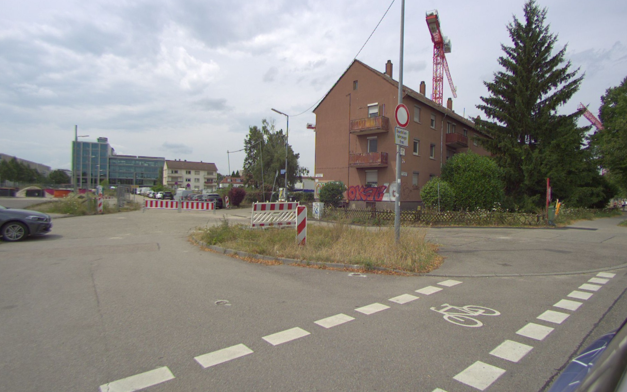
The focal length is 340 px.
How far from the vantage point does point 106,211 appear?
2550 cm

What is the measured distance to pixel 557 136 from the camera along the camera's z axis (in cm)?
2858

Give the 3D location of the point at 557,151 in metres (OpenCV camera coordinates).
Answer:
(20.26, -3.56, 28.06)

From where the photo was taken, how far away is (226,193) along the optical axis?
123 ft

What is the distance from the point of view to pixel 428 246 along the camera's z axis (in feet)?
27.9

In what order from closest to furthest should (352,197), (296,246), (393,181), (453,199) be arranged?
(296,246), (453,199), (393,181), (352,197)

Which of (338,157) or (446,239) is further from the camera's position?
(338,157)

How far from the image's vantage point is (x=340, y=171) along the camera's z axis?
3106 cm

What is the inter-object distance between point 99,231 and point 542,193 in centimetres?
2941

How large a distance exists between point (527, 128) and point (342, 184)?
17.6 meters

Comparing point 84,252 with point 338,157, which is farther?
point 338,157

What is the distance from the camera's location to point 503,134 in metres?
29.8

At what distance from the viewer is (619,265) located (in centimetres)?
752

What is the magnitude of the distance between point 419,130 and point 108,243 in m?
25.2

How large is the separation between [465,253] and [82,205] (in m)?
27.4

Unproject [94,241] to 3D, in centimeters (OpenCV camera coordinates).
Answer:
(-705, 141, 1087)

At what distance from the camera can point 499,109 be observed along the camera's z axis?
2802cm

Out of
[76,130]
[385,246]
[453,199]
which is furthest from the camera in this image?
[76,130]

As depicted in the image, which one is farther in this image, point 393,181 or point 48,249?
point 393,181

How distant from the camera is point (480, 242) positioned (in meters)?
9.99

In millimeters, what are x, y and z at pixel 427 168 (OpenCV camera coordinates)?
(10269, -2426, 30373)

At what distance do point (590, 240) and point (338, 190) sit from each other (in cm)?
1631

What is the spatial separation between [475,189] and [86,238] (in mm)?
25370
